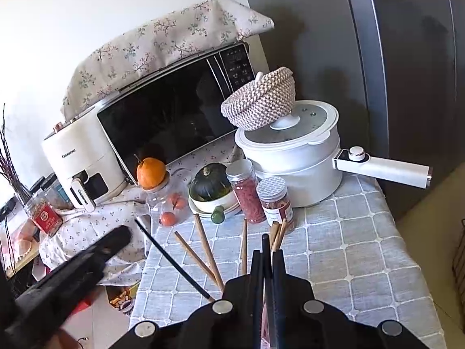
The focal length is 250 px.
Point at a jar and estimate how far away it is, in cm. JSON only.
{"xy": [239, 171], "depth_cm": 50.6}
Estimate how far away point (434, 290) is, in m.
0.60
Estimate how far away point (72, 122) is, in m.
0.55
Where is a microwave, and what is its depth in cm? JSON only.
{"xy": [165, 115], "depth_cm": 60.9}
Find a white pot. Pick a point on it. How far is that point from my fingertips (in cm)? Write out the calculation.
Where the fingertips would meet: at (270, 266), depth ≈ 12.9 cm
White pot: at (298, 147), depth ≈ 46.0 cm
Forward = object depth − fingertip depth = 46.0 − 12.9 = 33.1 cm
Right of the fingertips ≈ 5.6 cm
Down from the fingertips ≈ -12.9 cm
Total distance = √(forward² + right² + down²) = √(33.1² + 5.6² + (-12.9)²) = 36.0 cm
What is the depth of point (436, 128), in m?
0.65
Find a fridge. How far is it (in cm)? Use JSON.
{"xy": [379, 32], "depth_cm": 40.0}
